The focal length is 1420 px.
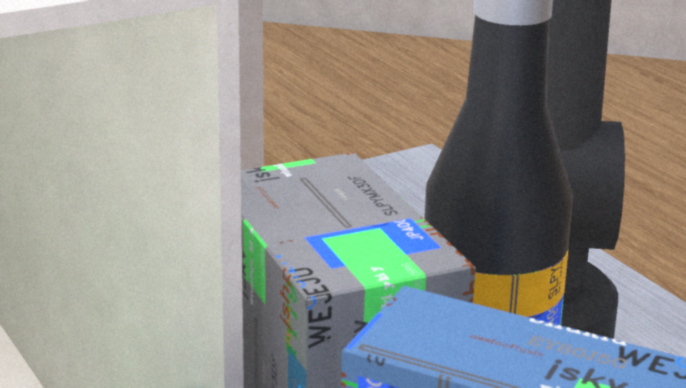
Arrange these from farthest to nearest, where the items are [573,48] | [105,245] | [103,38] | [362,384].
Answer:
[573,48], [105,245], [103,38], [362,384]

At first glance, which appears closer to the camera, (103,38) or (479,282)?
(103,38)

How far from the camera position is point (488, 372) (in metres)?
0.37

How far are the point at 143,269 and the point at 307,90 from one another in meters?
3.01

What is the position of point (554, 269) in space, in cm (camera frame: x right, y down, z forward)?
(8.5, 3.0, 57.4)

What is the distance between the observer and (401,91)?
3.51 metres

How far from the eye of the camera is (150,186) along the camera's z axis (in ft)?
1.61

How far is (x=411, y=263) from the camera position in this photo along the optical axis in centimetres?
45.7

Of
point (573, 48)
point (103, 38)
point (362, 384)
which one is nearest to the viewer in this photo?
point (362, 384)

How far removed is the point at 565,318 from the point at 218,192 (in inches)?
11.78

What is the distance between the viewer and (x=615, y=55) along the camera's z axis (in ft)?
12.38

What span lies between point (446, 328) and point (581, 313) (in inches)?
12.77

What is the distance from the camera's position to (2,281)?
2.317 feet

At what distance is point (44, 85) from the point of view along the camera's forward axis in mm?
576

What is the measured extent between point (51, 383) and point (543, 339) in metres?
0.34

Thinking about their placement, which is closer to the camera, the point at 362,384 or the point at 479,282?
the point at 362,384

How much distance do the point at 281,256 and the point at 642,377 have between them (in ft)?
0.45

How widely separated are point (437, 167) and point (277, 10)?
341.7 cm

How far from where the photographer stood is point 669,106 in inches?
136.10

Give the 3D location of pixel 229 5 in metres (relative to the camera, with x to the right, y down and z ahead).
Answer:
(-0.033, -0.055, 0.413)

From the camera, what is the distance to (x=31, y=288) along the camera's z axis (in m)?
0.66

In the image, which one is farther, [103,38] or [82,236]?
[82,236]

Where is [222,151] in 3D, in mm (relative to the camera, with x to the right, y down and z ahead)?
(-37, -13, 432)
